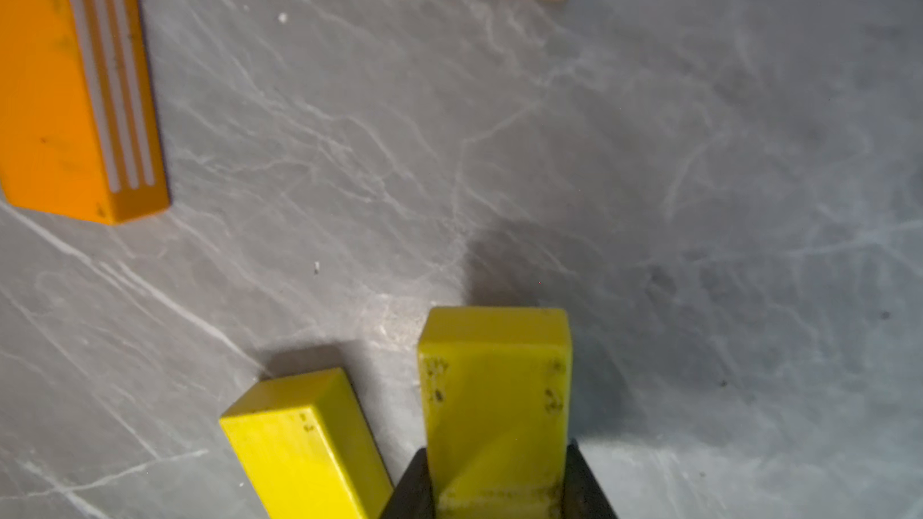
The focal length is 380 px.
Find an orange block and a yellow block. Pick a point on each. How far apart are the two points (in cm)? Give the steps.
Orange block: pixel (52, 27), depth ≈ 7.3 cm
Yellow block: pixel (494, 353), depth ≈ 7.1 cm
Gap in the image plane ≈ 10.2 cm
Depth gap = 7.3 - 7.1 = 0.2 cm
Distance = √(gap in the image plane² + depth gap²) = √(10.2² + 0.2²) = 10.2 cm
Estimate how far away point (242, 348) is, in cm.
10.9
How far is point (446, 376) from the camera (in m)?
0.073
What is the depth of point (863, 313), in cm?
8.3
